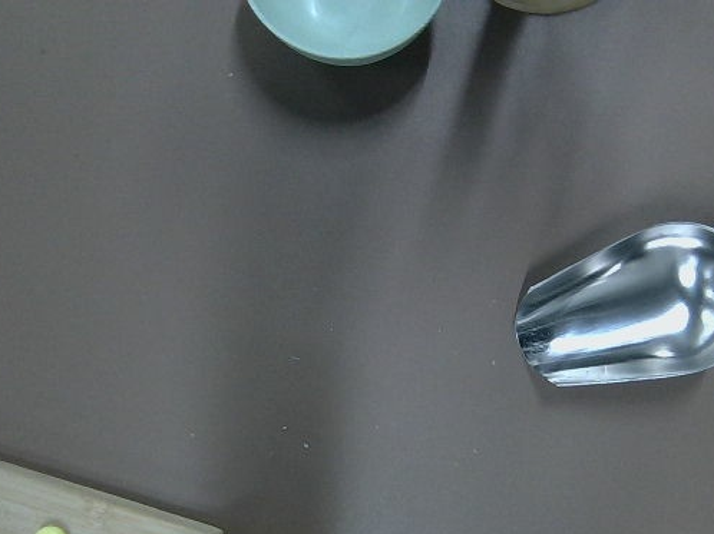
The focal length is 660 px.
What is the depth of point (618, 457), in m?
0.46
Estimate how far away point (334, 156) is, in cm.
45.8
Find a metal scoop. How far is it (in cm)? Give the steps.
Location: (660, 304)
Opposite edges: (676, 224), (692, 372)
Span in the image = √((692 - 676)² + (372 - 224)²) = 149 px
True span ≈ 9.5 cm
Depth = focal length × true span / span in the image = 660 × 9.5 / 149 = 42.1 cm
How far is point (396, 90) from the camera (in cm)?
45.7
